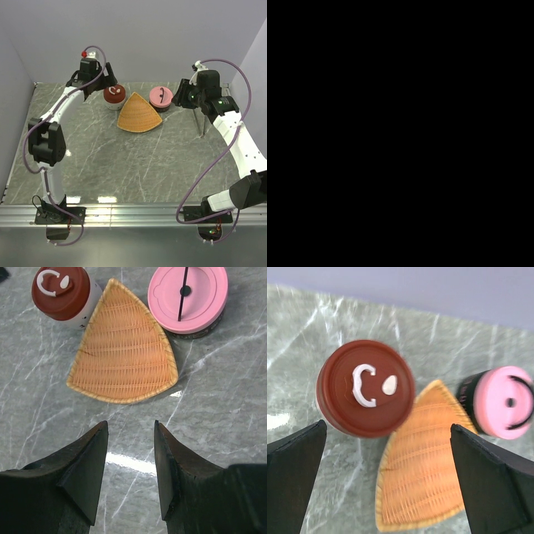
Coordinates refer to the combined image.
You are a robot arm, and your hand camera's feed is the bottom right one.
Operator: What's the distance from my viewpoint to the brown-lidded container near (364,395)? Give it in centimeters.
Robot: 24.0
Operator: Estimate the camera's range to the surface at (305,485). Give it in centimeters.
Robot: 11.5
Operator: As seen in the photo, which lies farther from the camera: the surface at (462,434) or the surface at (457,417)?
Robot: surface at (457,417)
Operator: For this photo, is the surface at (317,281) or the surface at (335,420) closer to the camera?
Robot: surface at (335,420)
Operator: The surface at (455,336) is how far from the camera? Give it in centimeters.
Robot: 42.7
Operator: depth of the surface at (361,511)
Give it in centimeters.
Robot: 32.3
